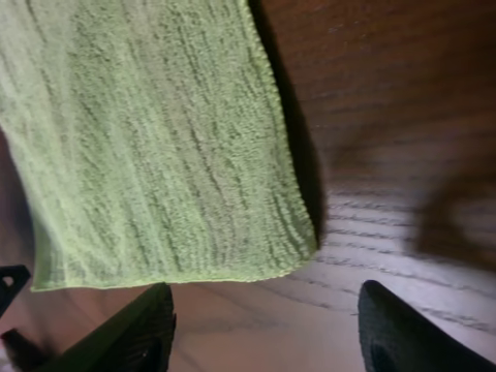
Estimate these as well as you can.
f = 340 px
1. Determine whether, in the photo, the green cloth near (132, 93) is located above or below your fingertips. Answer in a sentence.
In the photo, the green cloth near (132, 93) is above the fingertips.
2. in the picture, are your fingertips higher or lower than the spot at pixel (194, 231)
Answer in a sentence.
The fingertips are lower in the picture.
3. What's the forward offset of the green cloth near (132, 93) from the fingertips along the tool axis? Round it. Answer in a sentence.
For the fingertips to be even with the green cloth near (132, 93), the arm must advance 0.10 m.
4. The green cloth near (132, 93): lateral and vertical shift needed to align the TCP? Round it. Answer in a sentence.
The alignment correction needed for the green cloth near (132, 93) in the tool frame is 0.06 m to the left and 0.04 m up.
